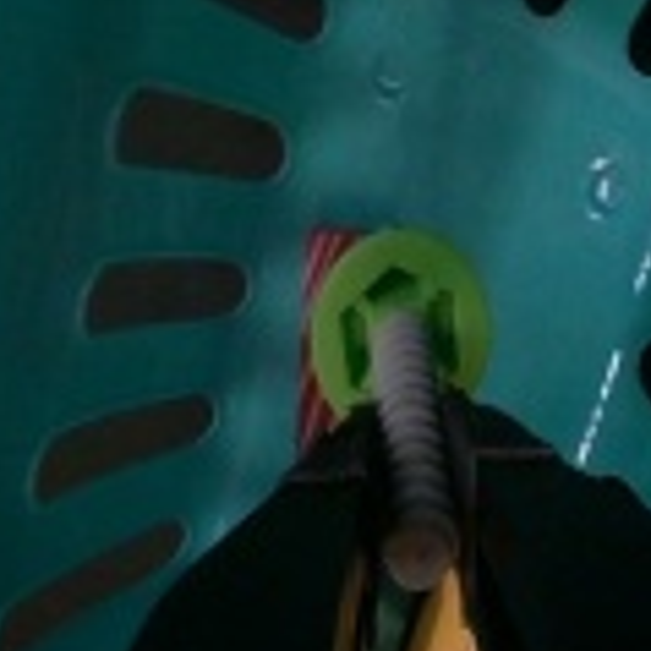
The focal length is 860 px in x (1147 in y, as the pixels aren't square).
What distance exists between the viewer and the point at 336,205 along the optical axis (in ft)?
0.832

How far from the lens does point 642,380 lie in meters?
0.236

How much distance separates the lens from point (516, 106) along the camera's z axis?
0.239 metres

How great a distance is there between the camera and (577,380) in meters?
0.246

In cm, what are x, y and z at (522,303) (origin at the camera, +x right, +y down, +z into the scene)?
(5.7, -0.5, 24.7)

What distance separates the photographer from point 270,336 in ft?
0.852

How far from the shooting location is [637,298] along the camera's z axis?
0.777ft

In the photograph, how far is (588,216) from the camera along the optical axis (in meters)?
0.239

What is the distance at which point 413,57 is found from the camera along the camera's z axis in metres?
0.243

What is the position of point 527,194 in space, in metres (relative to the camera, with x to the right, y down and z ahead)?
(0.058, -0.028, 0.242)
